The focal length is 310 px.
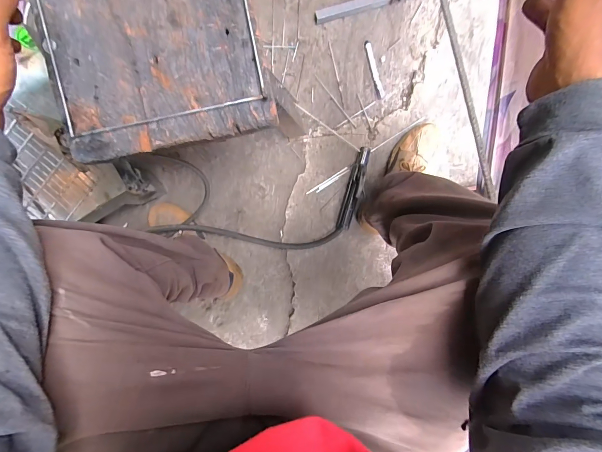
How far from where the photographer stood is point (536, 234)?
0.753ft

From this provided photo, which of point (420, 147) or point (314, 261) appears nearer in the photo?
point (420, 147)

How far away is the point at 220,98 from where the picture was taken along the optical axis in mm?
360

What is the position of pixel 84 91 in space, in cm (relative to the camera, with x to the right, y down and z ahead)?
(-24.9, -15.4, 35.7)

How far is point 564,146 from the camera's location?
0.708 feet

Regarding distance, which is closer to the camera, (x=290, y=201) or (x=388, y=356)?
(x=388, y=356)

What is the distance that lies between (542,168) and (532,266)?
71 millimetres

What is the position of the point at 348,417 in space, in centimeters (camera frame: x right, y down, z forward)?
(4.6, 18.7, 30.2)

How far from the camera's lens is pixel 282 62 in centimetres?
73.8

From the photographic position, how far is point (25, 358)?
22.7cm

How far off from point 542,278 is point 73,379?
38.9 cm

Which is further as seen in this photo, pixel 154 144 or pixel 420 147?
pixel 420 147

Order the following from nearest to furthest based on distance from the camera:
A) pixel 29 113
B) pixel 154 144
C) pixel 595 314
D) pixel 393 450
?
pixel 595 314 → pixel 393 450 → pixel 154 144 → pixel 29 113

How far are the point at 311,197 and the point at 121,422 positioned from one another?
0.57 metres

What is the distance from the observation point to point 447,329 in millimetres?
293

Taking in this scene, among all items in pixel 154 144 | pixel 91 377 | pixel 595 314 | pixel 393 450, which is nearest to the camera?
pixel 595 314

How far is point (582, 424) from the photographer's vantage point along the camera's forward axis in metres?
0.20

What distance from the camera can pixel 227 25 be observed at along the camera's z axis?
1.164ft

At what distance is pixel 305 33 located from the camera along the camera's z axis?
731mm

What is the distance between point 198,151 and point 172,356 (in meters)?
0.56

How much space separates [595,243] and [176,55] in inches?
16.83

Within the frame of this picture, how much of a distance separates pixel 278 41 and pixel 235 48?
0.44m

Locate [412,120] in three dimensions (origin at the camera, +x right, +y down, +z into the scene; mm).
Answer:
(269, -255, 746)
